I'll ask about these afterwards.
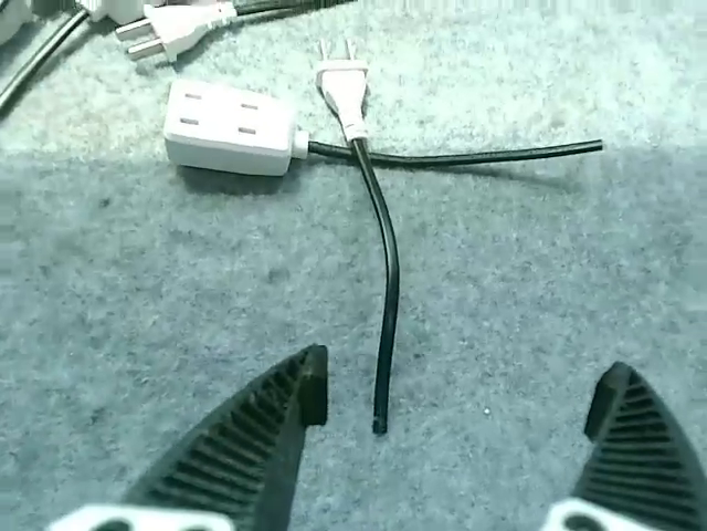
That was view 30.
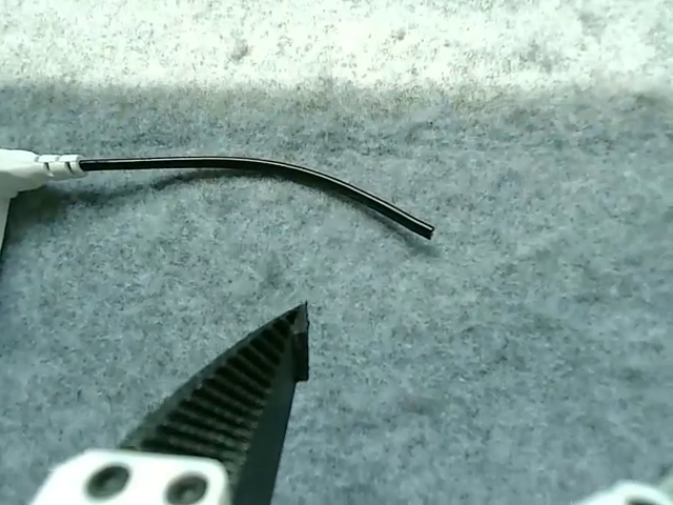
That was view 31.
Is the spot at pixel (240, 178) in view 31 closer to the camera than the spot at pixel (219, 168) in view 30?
yes
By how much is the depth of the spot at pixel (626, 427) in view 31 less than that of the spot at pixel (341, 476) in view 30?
43 mm
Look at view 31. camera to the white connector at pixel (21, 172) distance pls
roughly 165 mm
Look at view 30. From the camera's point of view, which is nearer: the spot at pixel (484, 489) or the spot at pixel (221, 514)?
the spot at pixel (221, 514)
